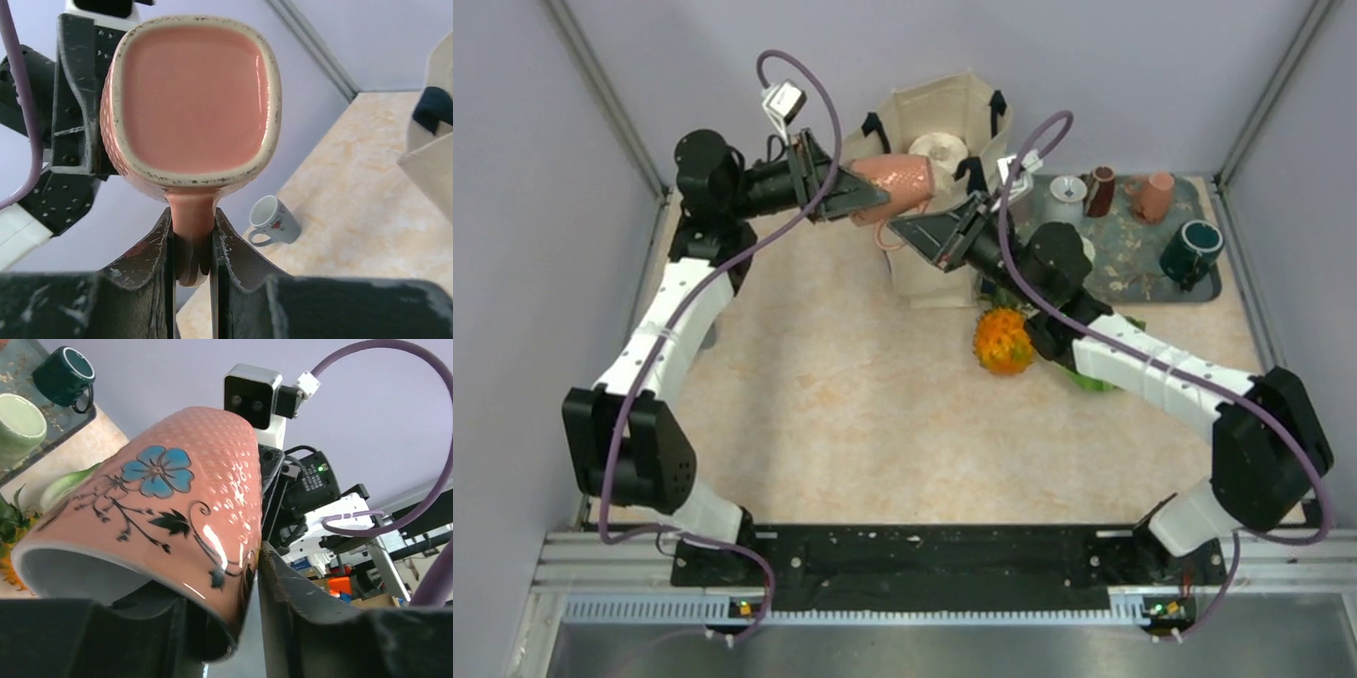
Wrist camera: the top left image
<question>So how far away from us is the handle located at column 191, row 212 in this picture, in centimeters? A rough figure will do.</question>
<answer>approx. 10 cm</answer>
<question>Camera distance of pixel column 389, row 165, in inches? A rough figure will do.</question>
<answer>approx. 22 in</answer>
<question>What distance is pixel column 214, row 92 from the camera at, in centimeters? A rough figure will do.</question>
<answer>approx. 9 cm</answer>
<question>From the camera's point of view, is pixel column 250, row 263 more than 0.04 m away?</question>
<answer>yes</answer>
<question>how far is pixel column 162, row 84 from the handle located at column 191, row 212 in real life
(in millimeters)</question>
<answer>approx. 41 mm</answer>
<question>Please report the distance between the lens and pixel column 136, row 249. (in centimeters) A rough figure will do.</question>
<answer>approx. 9 cm</answer>
